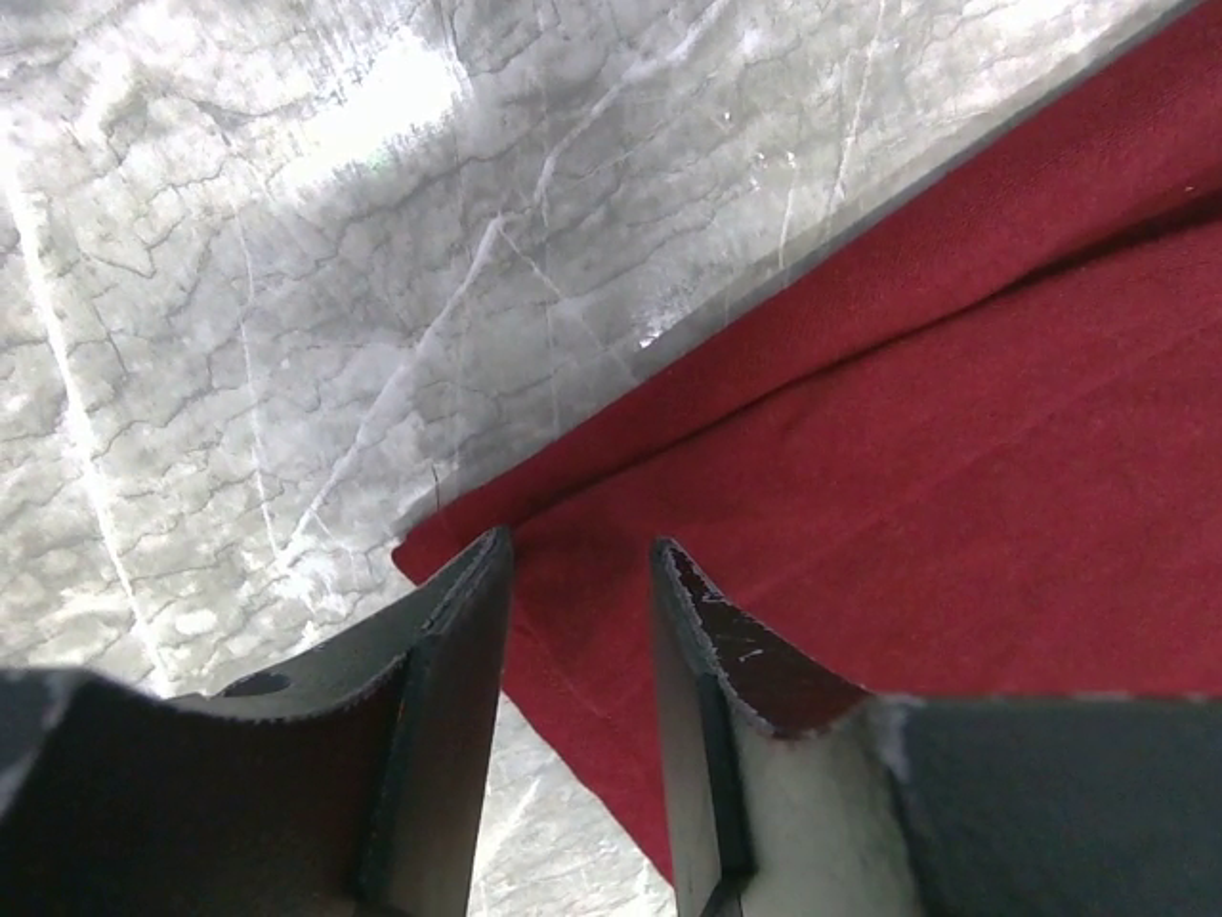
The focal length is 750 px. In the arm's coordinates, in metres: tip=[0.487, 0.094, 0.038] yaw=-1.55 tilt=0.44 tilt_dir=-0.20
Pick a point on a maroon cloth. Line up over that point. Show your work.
Maroon cloth: at (944, 463)
Spot straight below the gripper: (573, 505)
Error right in the image ≈ 0.086 m
Error up in the image ≈ 0.007 m
Image right, in the arm's axes = (cos(yaw), sin(yaw)) = (cos(-1.55), sin(-1.55)) = (0.021, -1.000)
Image up, in the arm's axes = (-sin(yaw), cos(yaw)) = (1.000, 0.021)
Move = error right * image right + error up * image up = 0.086 * (0.021, -1.000) + 0.007 * (1.000, 0.021) = (0.009, -0.086) m
Goal = tip + move = (0.487, 0.094) + (0.009, -0.086) = (0.496, 0.008) m
Length of the move = sqrt(0.009^2 + (-0.086)^2) = 0.086 m
Lined up before moving (within 0.02 m)? 0.086 >= 0.02, so no
